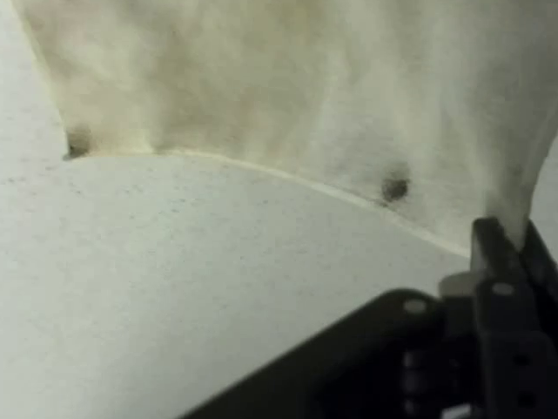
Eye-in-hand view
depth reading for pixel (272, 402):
0.098 meters
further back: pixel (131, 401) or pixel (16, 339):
pixel (131, 401)
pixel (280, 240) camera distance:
0.395 meters
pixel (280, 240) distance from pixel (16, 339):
0.199 meters
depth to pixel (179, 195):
0.365 meters
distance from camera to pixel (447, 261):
0.415 meters
